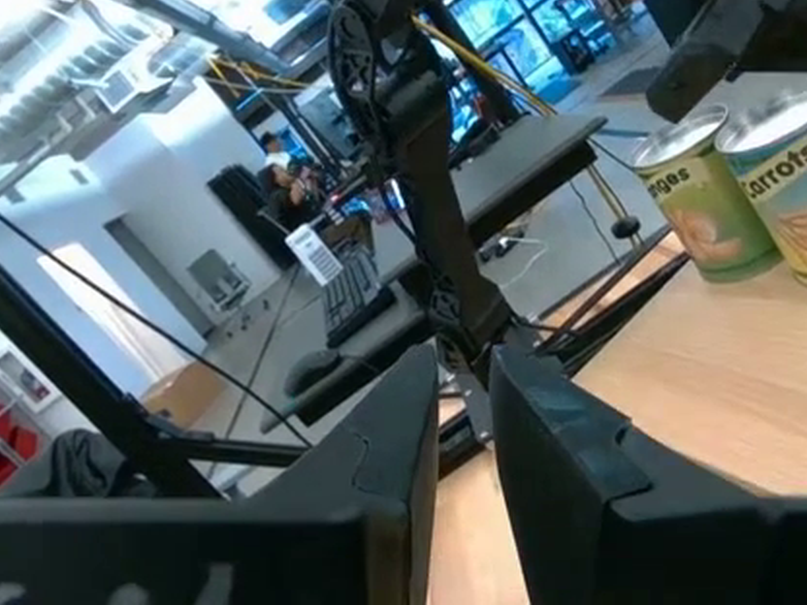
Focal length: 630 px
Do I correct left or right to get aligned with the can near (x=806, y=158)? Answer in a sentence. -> To bring the tool in line with the can near (x=806, y=158), nudge it right.
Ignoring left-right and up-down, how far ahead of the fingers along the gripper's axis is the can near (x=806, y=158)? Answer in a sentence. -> Measured along the approach axis, the fingertips are short of the can near (x=806, y=158) by 23 cm.
